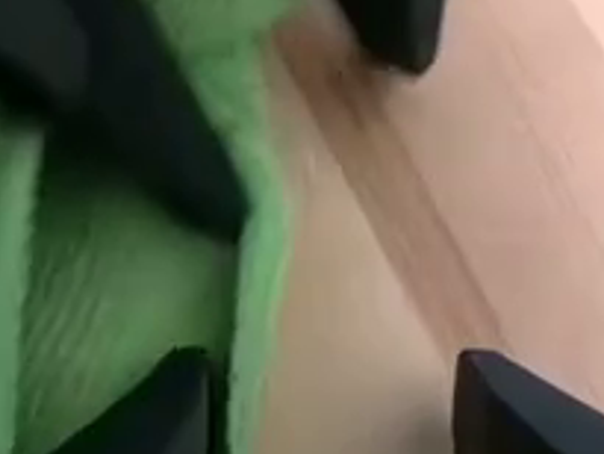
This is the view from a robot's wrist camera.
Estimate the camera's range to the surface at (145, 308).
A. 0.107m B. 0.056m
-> A
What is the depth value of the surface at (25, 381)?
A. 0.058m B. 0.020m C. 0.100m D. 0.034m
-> C
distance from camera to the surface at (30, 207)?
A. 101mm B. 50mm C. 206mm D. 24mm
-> A
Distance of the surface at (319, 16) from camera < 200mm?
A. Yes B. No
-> A
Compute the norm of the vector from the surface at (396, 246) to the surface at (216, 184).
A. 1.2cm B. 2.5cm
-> B
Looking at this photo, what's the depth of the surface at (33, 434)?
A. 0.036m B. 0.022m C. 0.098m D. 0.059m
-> C
